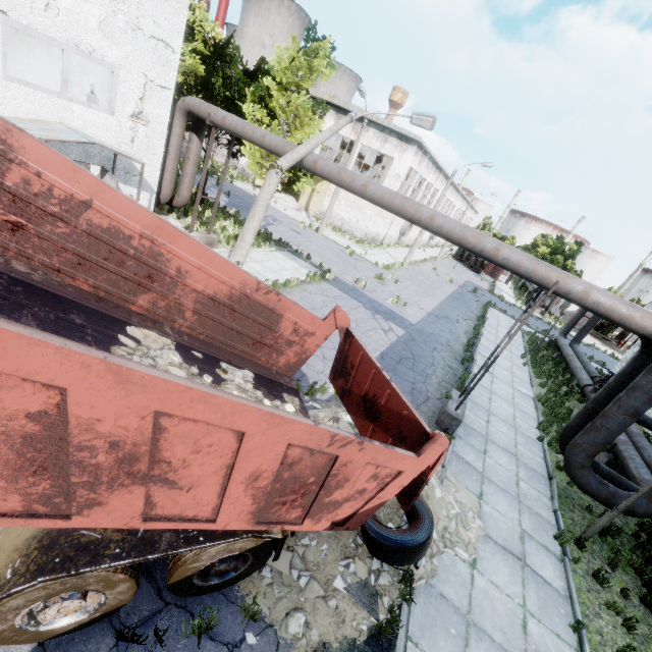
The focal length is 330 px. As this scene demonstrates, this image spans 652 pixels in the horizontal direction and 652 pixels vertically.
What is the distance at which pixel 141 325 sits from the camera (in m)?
4.51

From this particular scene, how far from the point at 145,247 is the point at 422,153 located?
32.8 metres

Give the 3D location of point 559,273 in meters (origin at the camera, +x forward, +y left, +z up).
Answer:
(7.88, -5.65, 1.27)

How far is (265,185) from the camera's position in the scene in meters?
9.59

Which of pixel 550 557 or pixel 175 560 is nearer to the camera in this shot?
pixel 175 560

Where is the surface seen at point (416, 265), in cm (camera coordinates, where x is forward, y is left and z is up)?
(3447, -953, 641)

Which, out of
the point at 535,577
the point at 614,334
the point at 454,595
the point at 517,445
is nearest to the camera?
the point at 454,595

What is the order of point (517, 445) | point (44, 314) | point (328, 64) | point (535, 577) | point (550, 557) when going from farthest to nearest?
point (328, 64), point (517, 445), point (550, 557), point (535, 577), point (44, 314)

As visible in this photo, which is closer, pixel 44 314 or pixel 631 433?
pixel 44 314

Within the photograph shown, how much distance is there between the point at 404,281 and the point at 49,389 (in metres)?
25.2

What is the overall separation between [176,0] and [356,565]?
1556cm

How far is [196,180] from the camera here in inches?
1025

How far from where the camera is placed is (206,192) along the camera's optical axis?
24141 millimetres

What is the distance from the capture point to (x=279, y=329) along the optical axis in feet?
19.2

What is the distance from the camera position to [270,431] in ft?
8.41

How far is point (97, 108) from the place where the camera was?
391 inches

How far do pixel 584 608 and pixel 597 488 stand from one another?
303 centimetres

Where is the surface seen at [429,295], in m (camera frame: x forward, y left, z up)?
(24.69, -7.83, 2.28)

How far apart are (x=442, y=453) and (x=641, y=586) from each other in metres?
8.17

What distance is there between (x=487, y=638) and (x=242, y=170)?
41515mm

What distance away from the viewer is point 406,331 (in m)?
16.0

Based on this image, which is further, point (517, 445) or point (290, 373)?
point (517, 445)

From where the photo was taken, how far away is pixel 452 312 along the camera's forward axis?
23281 millimetres
